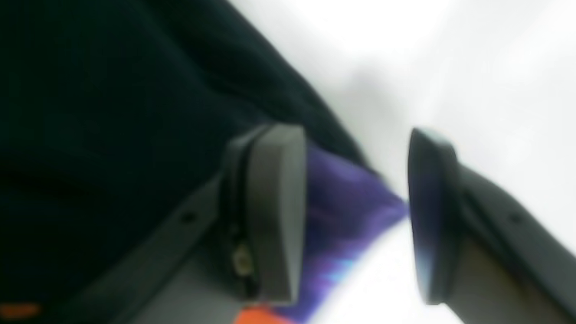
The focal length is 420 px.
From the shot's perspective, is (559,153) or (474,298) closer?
(474,298)

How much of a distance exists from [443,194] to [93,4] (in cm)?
14.9

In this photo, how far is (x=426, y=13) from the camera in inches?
7.60

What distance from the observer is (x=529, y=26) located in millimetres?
183

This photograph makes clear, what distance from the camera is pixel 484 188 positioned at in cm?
8.2

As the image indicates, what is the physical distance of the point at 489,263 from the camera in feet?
0.230

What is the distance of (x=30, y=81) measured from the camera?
174mm

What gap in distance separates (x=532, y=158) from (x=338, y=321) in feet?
0.396

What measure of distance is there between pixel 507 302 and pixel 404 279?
13.4 centimetres

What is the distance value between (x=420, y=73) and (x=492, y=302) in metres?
0.144

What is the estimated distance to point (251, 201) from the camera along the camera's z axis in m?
0.088

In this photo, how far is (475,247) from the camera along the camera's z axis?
0.075 metres

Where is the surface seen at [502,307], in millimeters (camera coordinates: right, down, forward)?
(37, 25, 67)

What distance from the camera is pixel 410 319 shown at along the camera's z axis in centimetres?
19.2

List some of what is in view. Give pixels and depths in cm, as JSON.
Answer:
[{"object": "black cloth", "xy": [54, 92], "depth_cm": 17.4}]

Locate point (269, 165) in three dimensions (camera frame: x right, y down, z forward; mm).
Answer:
(-3, 1, 90)
